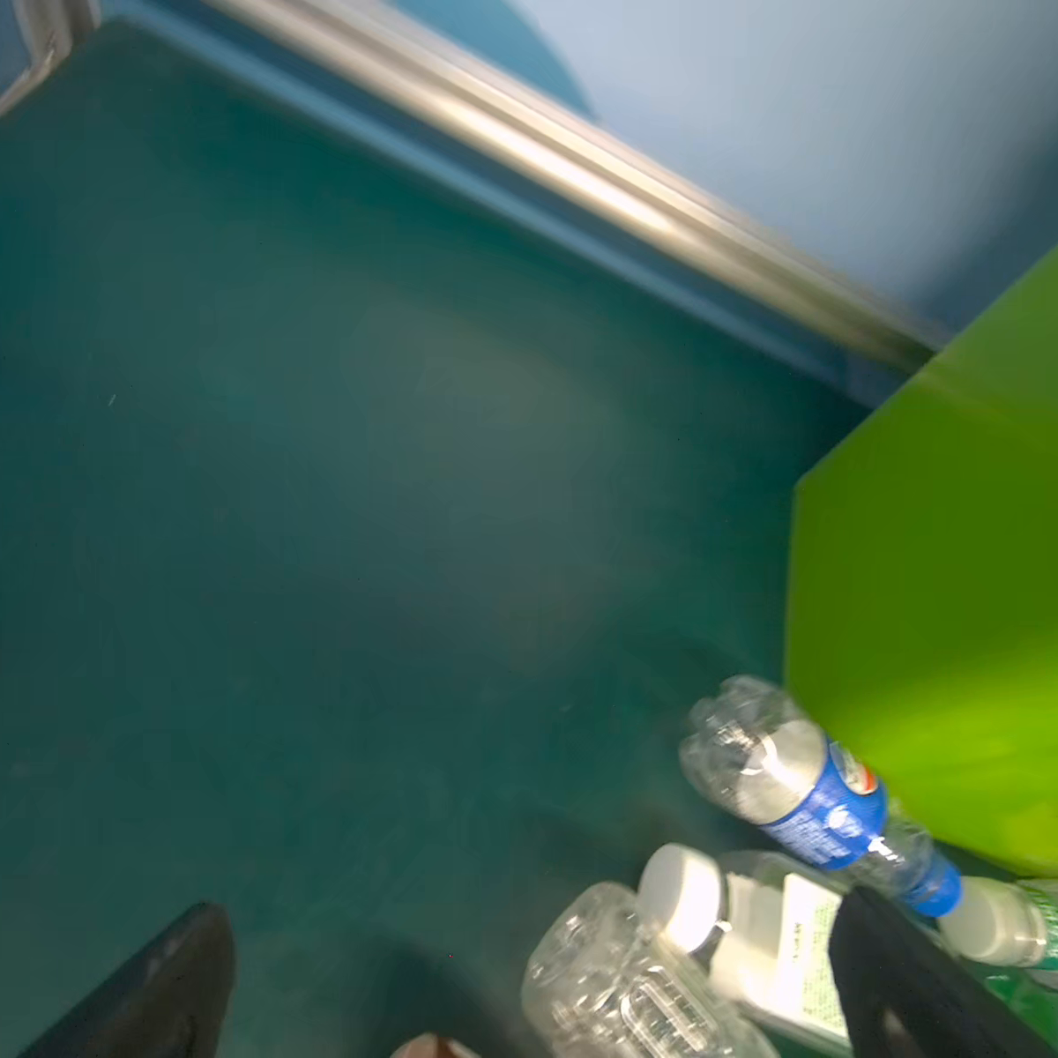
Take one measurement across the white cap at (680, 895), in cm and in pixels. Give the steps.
Physical size ≈ 3.8 cm
Edges: (642, 874), (720, 917)
Size in the image = √((720 - 642)² + (917 - 874)²) = 89 px
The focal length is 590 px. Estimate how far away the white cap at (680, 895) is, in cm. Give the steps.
Distance from the camera = focal length · physical size / size in the image = 590 · 3.8 / 89 = 25.2 cm
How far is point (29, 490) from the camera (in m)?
0.263
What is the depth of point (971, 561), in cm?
27.0
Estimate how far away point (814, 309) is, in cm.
41.5
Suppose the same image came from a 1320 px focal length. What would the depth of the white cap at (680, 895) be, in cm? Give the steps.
Distance from the camera = focal length · physical size / size in the image = 1320 · 3.8 / 89 = 56.4 cm
